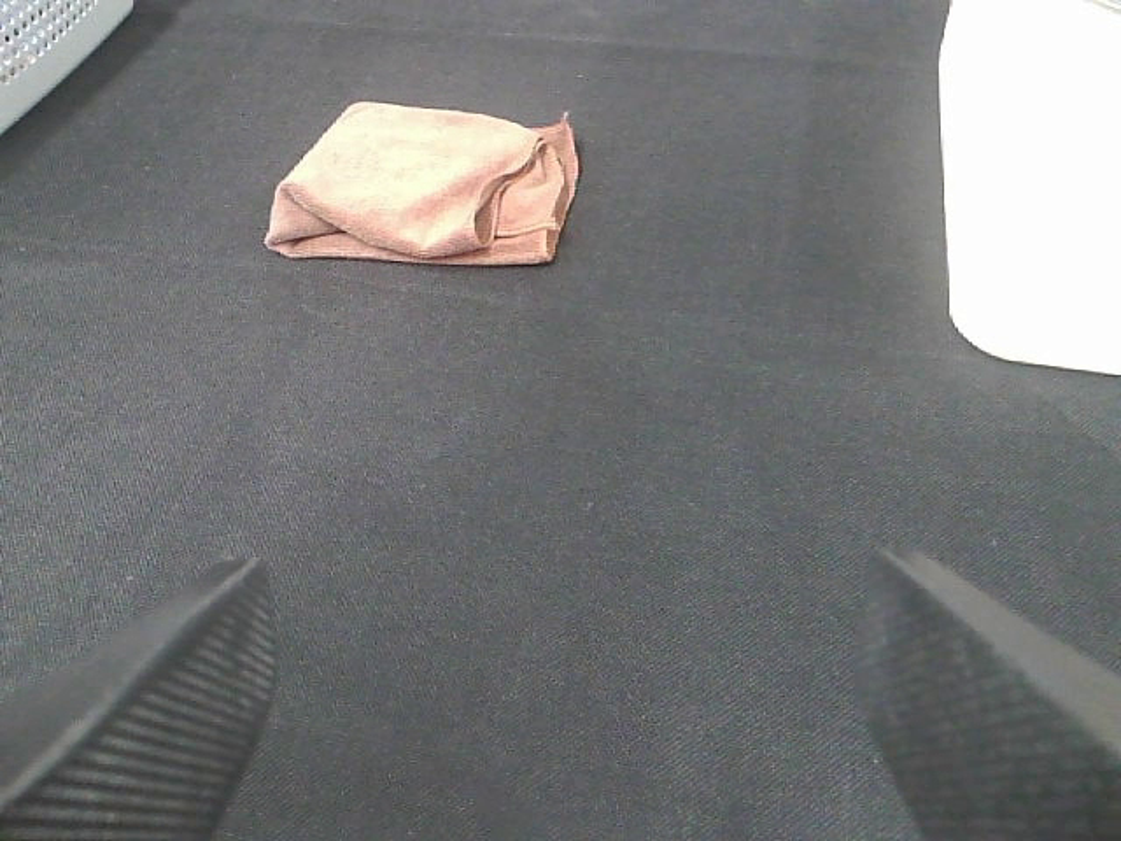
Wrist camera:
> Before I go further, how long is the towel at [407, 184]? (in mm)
179 millimetres
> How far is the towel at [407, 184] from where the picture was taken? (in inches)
21.1 inches
